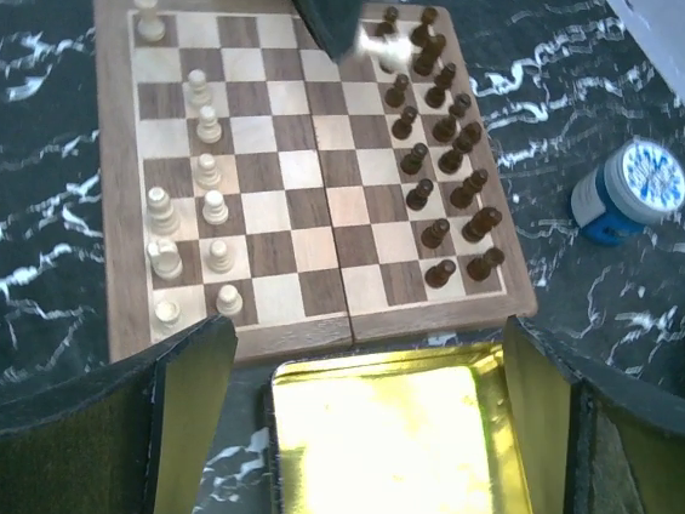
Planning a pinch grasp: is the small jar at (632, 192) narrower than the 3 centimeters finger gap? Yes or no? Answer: no
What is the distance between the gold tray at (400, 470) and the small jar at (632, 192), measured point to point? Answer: Approximately 26.5 centimeters.
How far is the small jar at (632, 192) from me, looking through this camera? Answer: About 39.7 centimeters.
